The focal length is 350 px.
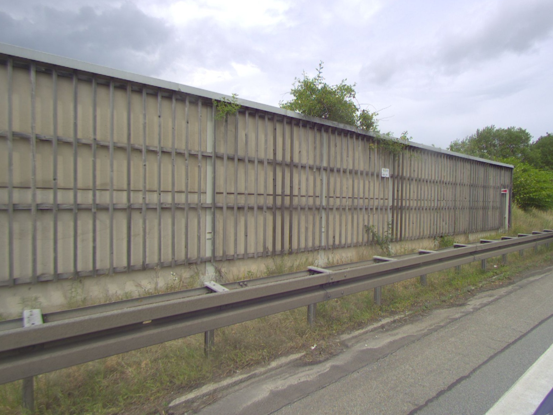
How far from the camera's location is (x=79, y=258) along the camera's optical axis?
173 inches

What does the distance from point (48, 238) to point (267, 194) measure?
3.23 meters

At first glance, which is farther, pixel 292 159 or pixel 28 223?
pixel 292 159

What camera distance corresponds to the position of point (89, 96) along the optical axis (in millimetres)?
4458

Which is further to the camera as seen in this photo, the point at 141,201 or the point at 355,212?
the point at 355,212

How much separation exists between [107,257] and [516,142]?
40683mm

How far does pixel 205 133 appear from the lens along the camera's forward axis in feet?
17.7

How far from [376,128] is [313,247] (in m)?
4.05

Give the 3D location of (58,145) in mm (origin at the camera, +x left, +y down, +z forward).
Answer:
(2582, -705, 4278)

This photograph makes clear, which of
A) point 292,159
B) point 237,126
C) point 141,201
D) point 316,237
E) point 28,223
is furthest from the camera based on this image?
point 316,237

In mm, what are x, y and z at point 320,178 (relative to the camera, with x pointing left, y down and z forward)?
(-893, -552, 6968)

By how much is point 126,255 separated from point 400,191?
6.54 m

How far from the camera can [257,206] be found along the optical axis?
238 inches

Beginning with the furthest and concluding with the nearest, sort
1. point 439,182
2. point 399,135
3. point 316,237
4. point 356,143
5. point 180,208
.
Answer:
1. point 439,182
2. point 399,135
3. point 356,143
4. point 316,237
5. point 180,208

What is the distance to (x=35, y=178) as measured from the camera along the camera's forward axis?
411cm

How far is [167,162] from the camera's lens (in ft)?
16.7

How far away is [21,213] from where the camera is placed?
406 centimetres

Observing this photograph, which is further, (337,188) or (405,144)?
(405,144)

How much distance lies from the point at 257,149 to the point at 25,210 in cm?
324

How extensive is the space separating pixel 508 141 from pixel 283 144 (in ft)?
117

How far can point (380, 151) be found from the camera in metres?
8.17

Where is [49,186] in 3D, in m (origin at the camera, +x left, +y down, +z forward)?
(2.64, -0.23, 4.20)

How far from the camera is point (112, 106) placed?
14.9ft
